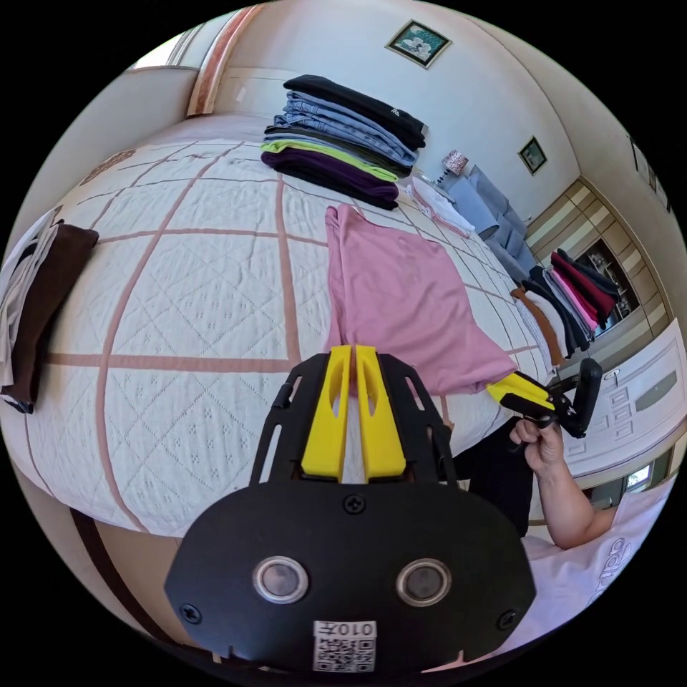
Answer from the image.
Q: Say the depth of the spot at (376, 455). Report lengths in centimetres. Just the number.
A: 6.5
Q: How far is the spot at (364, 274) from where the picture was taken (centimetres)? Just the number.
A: 26.2
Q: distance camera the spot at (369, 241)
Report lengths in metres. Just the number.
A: 0.299
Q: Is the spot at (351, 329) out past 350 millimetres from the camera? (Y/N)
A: N
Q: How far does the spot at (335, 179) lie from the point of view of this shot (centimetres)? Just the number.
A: 39.4
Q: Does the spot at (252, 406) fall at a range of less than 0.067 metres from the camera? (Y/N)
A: N
